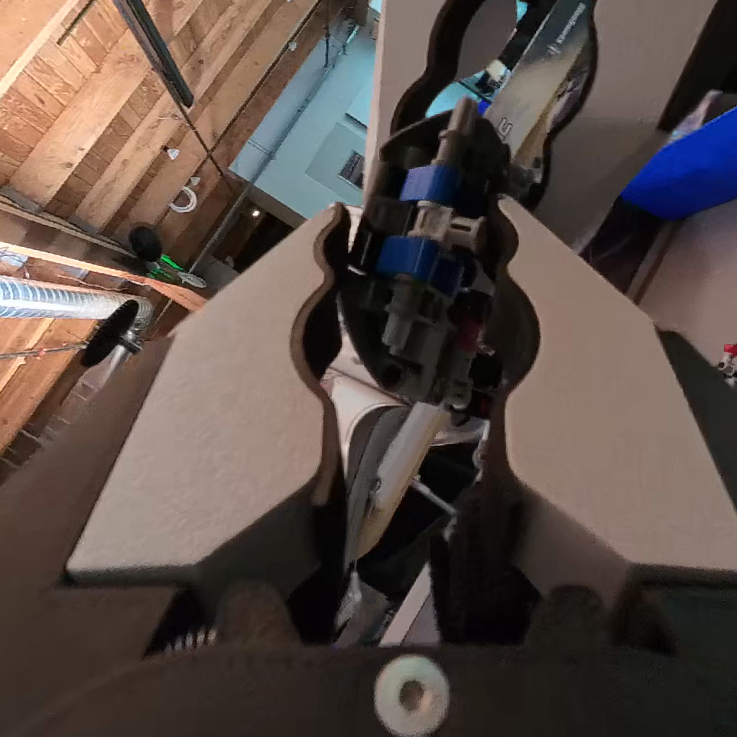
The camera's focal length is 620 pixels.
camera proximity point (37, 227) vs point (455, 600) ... Point (455, 600)
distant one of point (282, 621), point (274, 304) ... Point (274, 304)
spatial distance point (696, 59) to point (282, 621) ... 5.2 in
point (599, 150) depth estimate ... 5.4 in
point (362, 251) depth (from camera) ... 5.2 in
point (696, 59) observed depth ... 4.7 in
